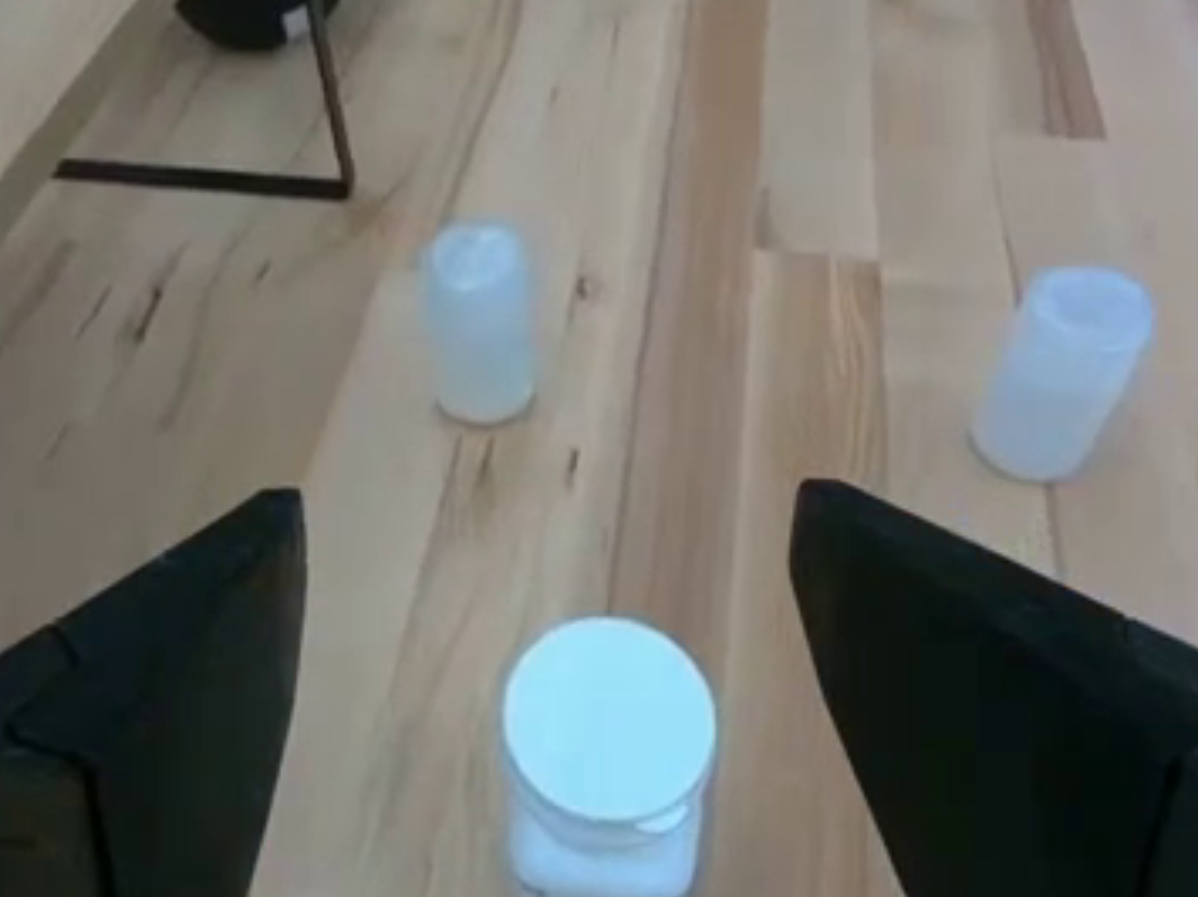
(1) If the chunky white bottle near x=1084, y=322 slides left in the image, does the sideways gap between it and the round cap near x=605, y=692 get smaller?
Solution: Yes.
(2) So that the arms' paths don't cross, which object should the left-hand arm in the image handle, the chunky white bottle near x=1084, y=322 or the round cap near x=605, y=692?
Solution: The round cap.
